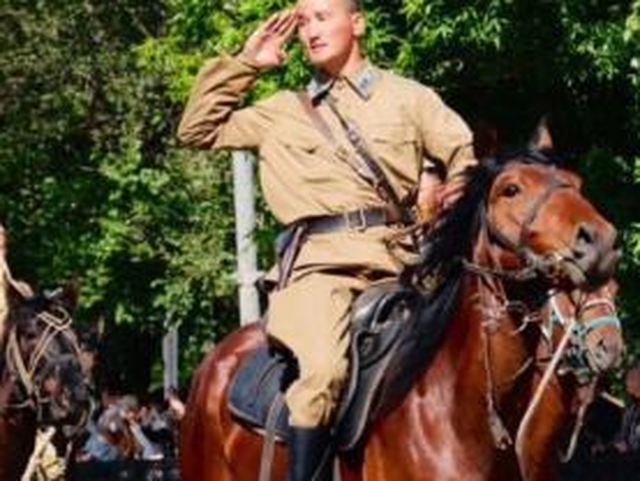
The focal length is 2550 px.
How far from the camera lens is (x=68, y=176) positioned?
38.4m

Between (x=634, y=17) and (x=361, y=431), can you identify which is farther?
(x=634, y=17)

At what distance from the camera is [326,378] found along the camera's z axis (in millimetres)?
8995

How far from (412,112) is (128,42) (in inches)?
1119

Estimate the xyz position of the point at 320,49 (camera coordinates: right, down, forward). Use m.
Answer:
(0.00, -0.72, 9.65)

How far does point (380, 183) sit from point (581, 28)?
15.7 metres

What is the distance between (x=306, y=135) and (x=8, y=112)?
28810 mm

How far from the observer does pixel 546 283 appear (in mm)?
8588

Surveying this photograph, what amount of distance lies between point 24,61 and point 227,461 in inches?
1097

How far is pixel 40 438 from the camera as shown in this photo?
12823 millimetres

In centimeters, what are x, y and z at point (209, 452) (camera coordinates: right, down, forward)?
(-44, 84, 1015)

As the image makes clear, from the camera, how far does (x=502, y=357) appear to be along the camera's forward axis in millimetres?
8657

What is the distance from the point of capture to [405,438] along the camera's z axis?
345 inches

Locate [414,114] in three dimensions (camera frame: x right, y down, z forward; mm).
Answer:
(355, -472, 9554)

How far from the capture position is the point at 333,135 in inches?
375

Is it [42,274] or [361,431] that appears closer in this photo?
[361,431]

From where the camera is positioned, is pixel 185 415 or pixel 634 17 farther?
pixel 634 17

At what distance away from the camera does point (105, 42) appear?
37485 mm

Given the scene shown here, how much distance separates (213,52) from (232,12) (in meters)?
0.96

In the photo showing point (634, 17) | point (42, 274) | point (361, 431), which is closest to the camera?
point (361, 431)

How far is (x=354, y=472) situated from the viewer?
902 centimetres

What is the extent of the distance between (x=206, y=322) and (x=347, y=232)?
28.3 m

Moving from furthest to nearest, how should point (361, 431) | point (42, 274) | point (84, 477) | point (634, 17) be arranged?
1. point (42, 274)
2. point (84, 477)
3. point (634, 17)
4. point (361, 431)
